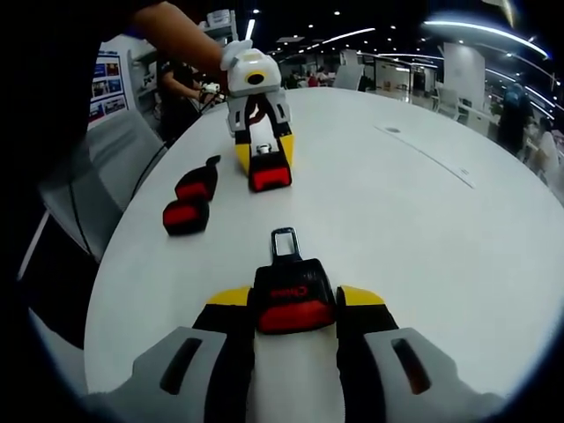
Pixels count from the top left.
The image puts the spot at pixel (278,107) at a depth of 26 centimeters.
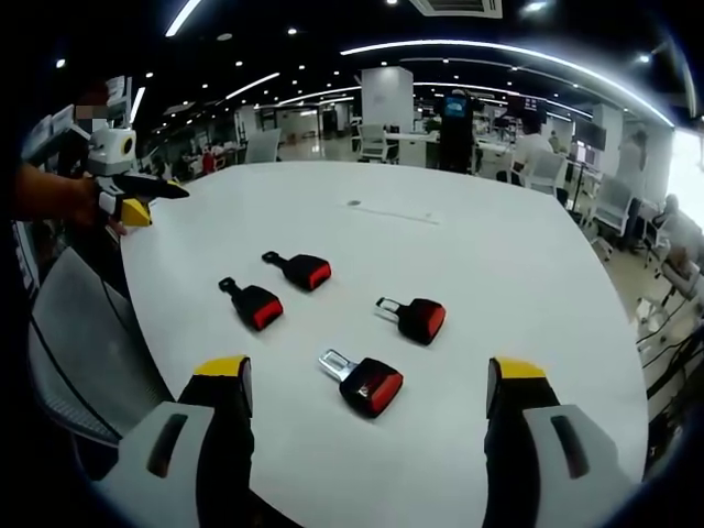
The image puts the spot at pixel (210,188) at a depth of 106 centimeters.
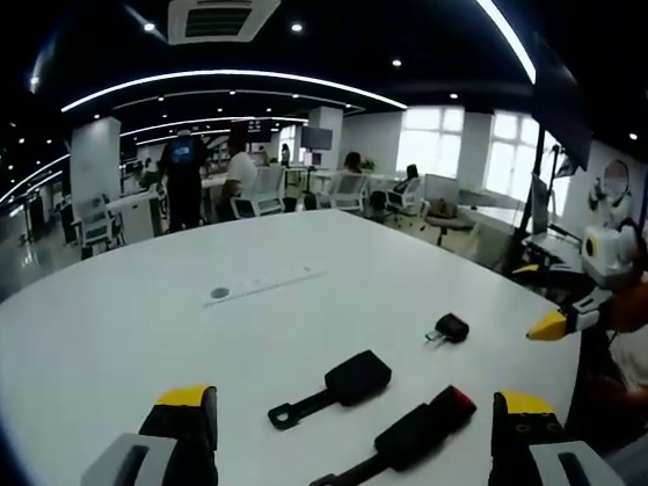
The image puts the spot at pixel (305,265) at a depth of 61 centimeters.
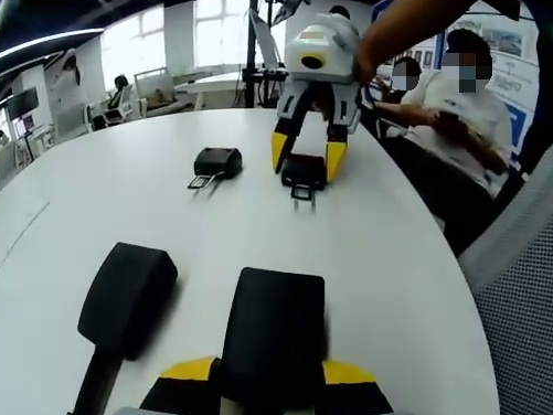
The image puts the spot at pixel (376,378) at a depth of 10 centimeters.
